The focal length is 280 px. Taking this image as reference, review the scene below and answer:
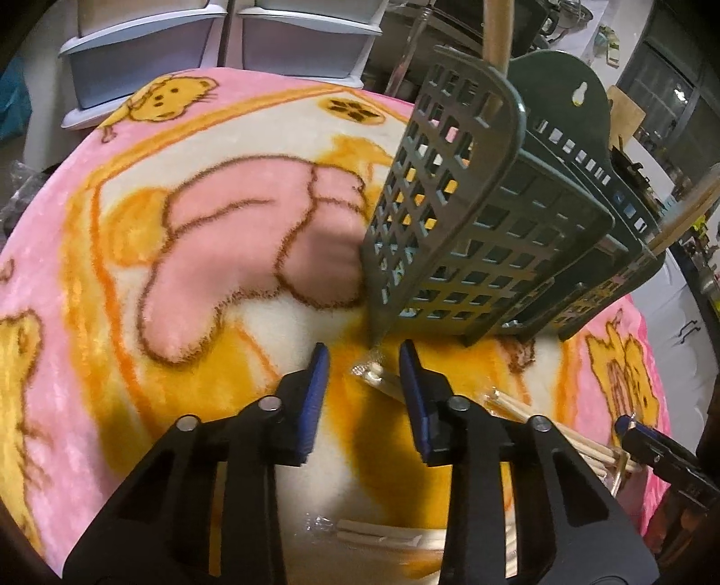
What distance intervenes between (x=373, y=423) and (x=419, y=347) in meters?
0.047

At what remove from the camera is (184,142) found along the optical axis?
18.3cm

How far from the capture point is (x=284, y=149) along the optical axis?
0.209 metres

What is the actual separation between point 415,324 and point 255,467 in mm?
94

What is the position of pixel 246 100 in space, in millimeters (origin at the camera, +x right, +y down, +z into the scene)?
(-136, -226, 261)

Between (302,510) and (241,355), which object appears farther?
(241,355)

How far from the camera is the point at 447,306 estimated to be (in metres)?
0.116

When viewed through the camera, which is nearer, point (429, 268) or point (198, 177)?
point (429, 268)

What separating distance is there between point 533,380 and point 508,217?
129mm

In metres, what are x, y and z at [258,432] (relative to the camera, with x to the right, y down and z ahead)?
(-0.028, 0.041, 0.066)

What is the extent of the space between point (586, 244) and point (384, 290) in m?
0.091

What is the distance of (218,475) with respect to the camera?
0.077m

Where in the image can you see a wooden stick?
[497,31]

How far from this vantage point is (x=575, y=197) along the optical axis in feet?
0.209

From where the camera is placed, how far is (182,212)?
142 millimetres

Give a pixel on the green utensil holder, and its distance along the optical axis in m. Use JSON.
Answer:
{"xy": [472, 252], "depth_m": 0.088}

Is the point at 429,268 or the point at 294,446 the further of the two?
the point at 429,268

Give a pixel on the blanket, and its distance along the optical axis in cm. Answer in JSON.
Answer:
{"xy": [157, 134], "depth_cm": 18.2}

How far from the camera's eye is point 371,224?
0.154m

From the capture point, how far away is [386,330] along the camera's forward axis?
0.120m
